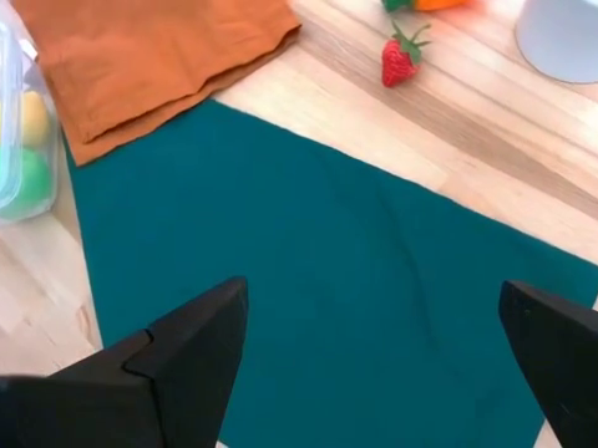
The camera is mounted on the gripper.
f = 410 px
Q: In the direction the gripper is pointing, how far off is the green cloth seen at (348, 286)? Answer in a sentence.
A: Counting only the direction the gripper points, the green cloth seen at (348, 286) is ahead of the jaw tips by 6.4 in.
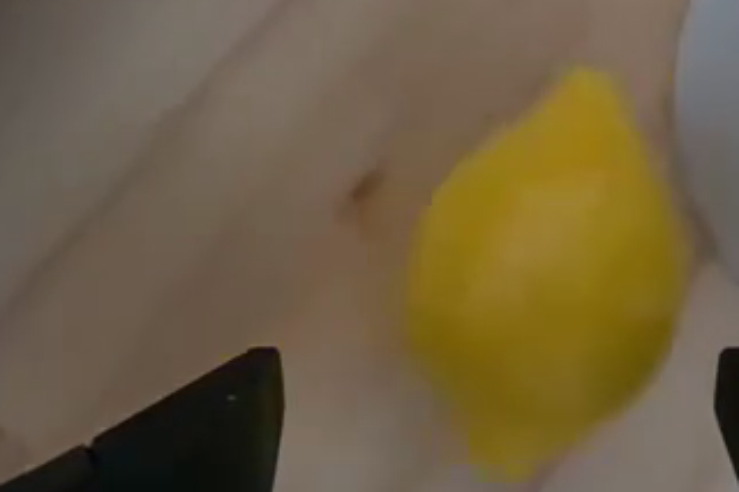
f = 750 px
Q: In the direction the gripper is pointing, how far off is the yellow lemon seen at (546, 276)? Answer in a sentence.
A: Counting only the direction the gripper points, the yellow lemon seen at (546, 276) is ahead of the jaw tips by 0.5 in.
